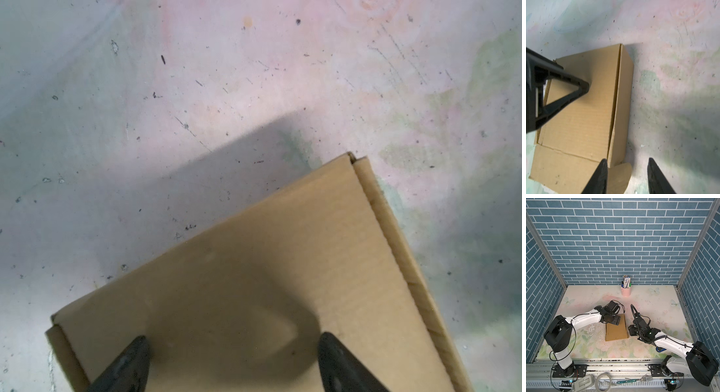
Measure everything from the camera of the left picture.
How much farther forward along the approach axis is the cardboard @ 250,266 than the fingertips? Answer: I'd say 12 millimetres.
